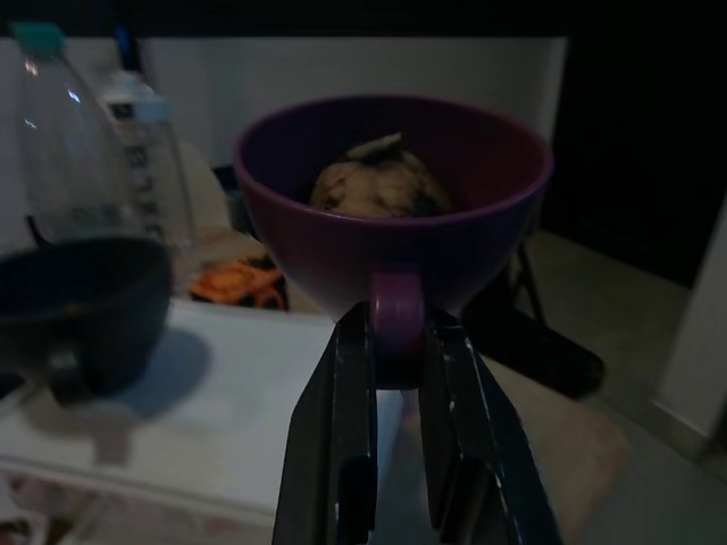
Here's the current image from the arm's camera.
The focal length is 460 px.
What's the range from the camera to the point at x=88, y=460?
[1] 40.8 centimetres [2] 20.4 centimetres
=> 2
distance from the point at x=378, y=191 to the point at x=72, y=397?
[1] 8.5 centimetres [2] 28.7 centimetres [3] 15.6 centimetres
=> 3
Let me know the depth of the point at x=378, y=191.
[1] 31.4 centimetres [2] 15.0 centimetres [3] 65.7 centimetres [4] 7.2 centimetres
=> 2
